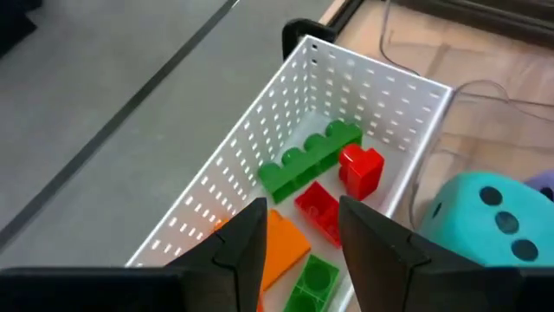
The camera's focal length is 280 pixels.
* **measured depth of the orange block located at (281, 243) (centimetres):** 27.5
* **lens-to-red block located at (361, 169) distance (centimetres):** 26.7
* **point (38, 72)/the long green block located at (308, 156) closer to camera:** long green block located at (308, 156)
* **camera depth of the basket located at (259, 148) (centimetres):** 29.7
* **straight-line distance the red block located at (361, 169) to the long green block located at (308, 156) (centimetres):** 6.7
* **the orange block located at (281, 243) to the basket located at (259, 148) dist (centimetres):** 9.9
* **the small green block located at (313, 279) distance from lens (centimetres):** 25.9
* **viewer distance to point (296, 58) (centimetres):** 27.4
